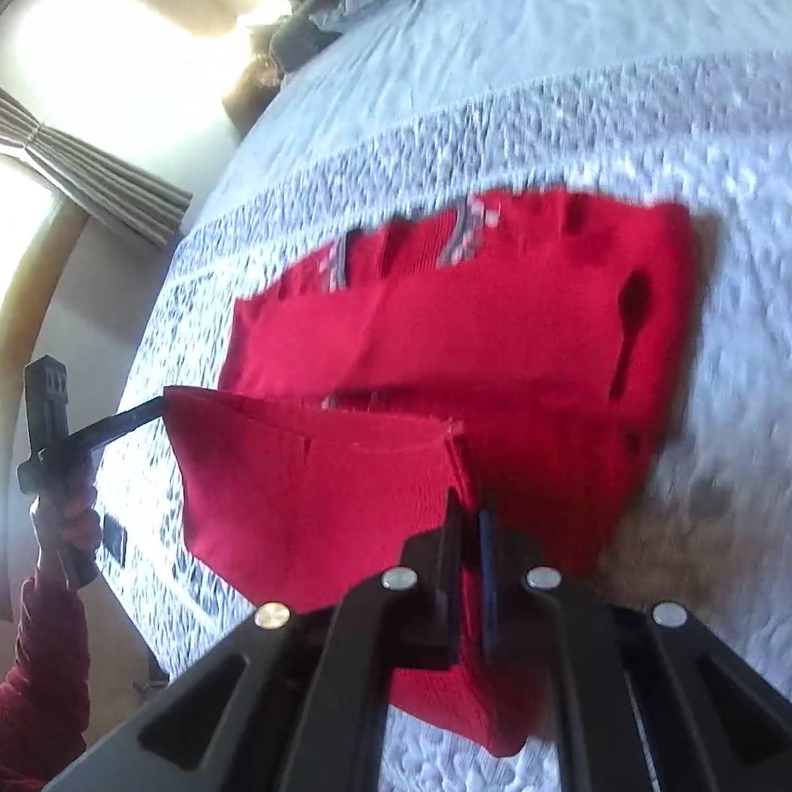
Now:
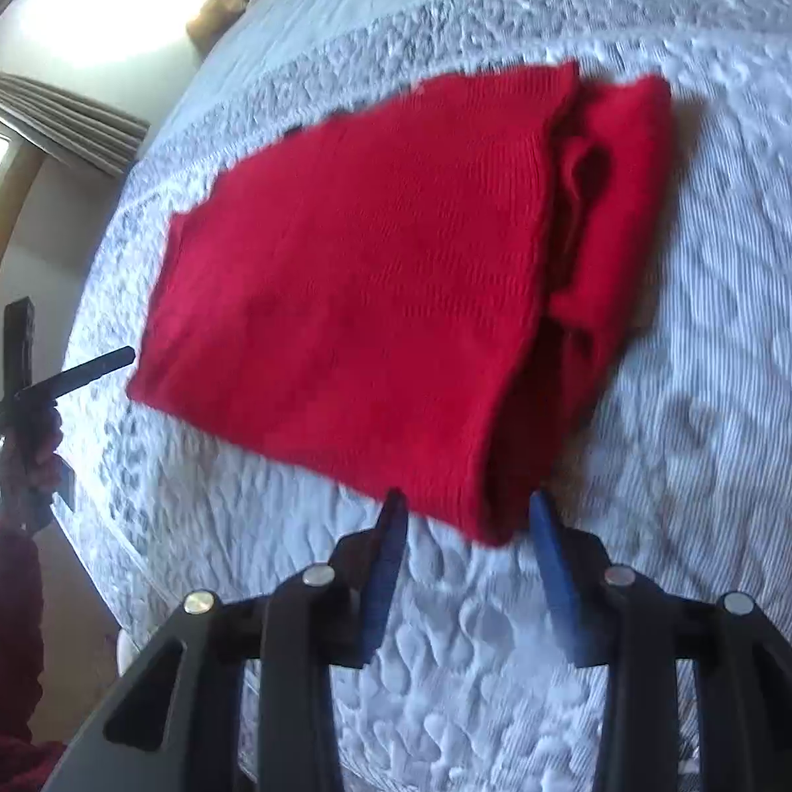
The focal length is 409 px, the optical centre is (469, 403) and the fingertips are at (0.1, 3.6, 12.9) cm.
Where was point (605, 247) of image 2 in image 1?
[646, 364]
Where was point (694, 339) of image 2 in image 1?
[714, 432]
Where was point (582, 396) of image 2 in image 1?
[633, 482]
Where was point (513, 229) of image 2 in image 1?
[574, 350]
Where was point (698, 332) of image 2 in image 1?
[717, 426]
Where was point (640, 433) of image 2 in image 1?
[675, 507]
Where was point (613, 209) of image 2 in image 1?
[652, 331]
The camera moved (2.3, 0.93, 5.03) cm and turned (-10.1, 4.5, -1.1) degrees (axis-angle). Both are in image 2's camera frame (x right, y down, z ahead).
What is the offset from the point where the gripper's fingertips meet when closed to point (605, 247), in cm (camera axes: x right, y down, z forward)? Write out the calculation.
Match in image 1: (646, 364)
Lens distortion: too large to triangulate
Depth ~ 15.5 cm
Right of the camera ~ 5.7 cm
Down from the camera ~ -6.5 cm
Offset = (right, down, depth) - fingertips = (5.7, -6.5, 15.5) - (0.1, 3.6, 12.9) = (5.6, -10.1, 2.6) cm
Between the fingers? no
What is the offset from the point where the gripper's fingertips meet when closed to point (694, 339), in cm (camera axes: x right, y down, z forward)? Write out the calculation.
Match in image 1: (714, 432)
Lens distortion: too large to triangulate
Depth ~ 14.0 cm
Right of the camera ~ 8.7 cm
Down from the camera ~ -2.5 cm
Offset = (right, down, depth) - fingertips = (8.7, -2.5, 14.0) - (0.1, 3.6, 12.9) = (8.6, -6.1, 1.1) cm
Between the fingers? no
